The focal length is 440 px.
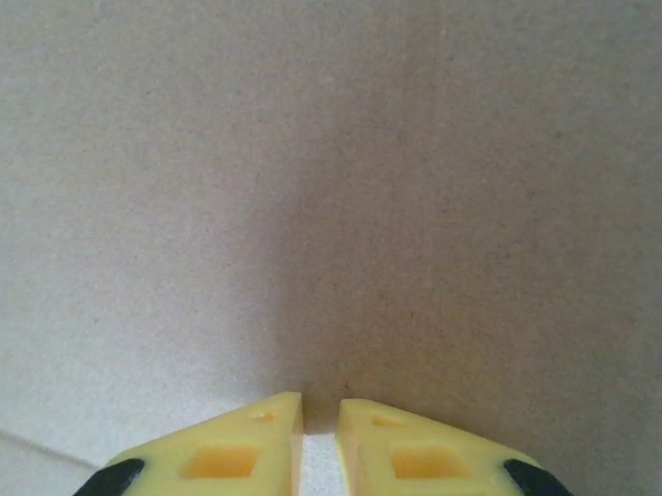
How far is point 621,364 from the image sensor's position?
2.76 inches

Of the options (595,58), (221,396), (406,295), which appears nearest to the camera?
(595,58)

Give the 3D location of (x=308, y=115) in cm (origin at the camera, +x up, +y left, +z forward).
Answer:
(2.2, 0.4, 7.4)

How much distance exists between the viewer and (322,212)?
7.9cm

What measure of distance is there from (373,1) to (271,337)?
2.56 inches

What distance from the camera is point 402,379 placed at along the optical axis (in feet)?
0.277

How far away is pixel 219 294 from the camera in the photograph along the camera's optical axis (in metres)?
0.094

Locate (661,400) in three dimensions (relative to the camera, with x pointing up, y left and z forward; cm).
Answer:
(-2.4, -5.2, 7.0)

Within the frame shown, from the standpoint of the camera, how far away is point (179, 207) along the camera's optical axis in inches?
3.54

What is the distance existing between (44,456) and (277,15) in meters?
0.156

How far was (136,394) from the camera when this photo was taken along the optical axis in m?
0.116

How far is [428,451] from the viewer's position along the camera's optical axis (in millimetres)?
71

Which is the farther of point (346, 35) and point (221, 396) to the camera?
point (221, 396)

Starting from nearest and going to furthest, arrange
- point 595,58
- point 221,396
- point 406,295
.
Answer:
point 595,58
point 406,295
point 221,396

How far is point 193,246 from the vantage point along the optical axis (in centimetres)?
9.2

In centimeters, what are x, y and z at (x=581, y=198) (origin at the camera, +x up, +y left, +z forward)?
(0.7, -3.6, 6.4)

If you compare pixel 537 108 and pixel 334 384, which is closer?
pixel 537 108

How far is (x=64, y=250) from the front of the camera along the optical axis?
0.349 feet

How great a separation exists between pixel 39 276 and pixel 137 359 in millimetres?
35

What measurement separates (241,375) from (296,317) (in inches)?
0.89

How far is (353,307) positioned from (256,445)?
2.9cm
